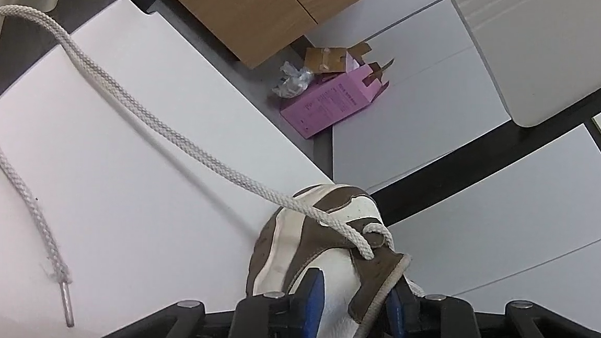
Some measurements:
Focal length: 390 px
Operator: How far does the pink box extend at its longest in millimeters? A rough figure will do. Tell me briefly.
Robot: Probably 319 millimeters.
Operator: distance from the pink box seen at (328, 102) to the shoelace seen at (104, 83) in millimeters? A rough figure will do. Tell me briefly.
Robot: Approximately 993 millimeters.
